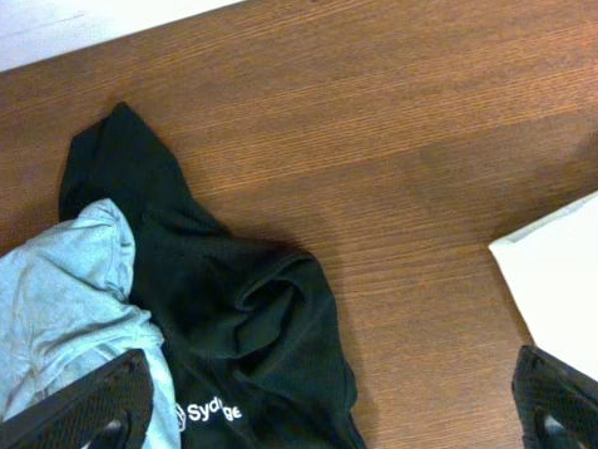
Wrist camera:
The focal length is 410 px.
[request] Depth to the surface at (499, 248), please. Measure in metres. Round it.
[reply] 0.29
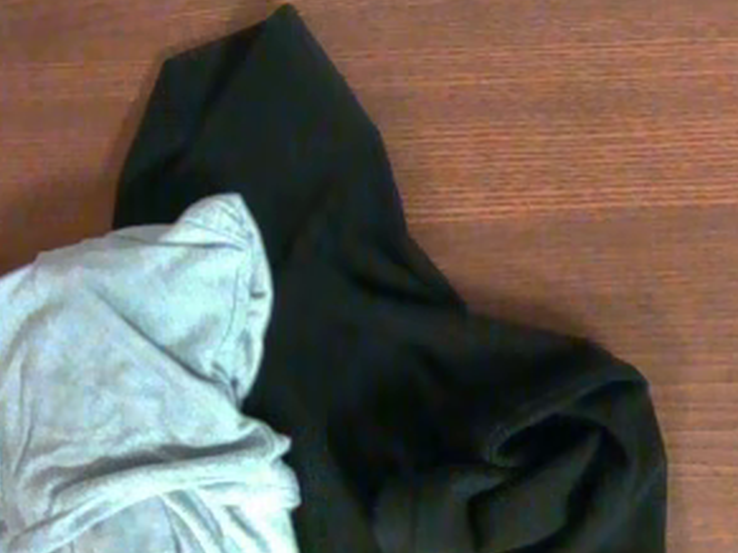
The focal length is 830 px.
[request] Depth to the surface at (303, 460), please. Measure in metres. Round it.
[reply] 0.30
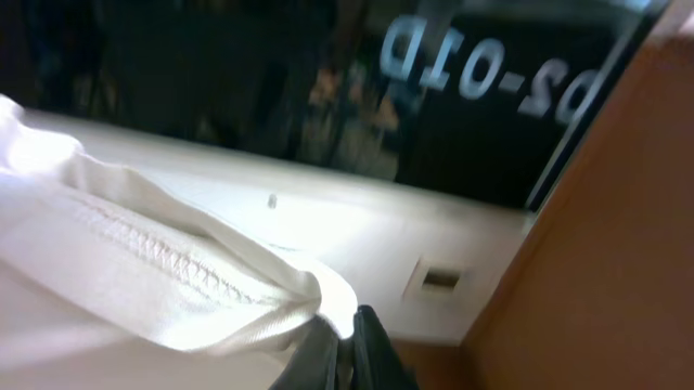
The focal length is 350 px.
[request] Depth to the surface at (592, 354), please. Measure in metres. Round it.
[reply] 0.60
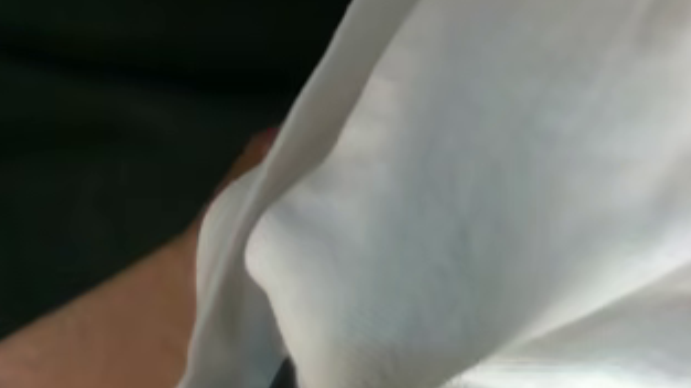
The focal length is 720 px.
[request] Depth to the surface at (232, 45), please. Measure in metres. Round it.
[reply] 0.16
